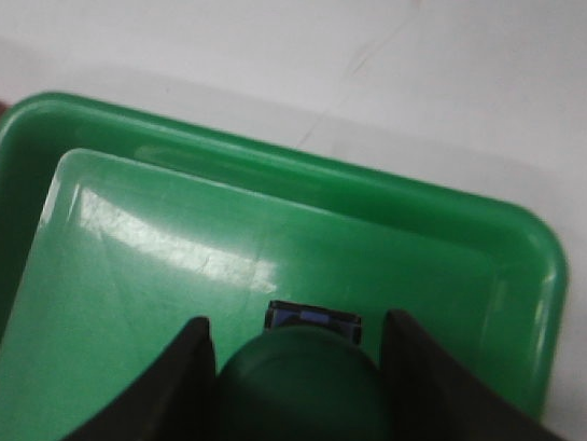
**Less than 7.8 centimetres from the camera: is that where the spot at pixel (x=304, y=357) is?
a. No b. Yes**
a

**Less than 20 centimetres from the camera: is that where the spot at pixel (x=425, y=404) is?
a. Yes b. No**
a

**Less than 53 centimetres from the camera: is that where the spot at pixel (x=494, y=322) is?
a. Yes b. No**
a

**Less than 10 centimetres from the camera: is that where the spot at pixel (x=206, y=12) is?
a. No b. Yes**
a

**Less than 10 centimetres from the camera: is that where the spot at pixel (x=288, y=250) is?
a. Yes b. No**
b

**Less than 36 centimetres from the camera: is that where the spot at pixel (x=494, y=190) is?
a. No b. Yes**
b

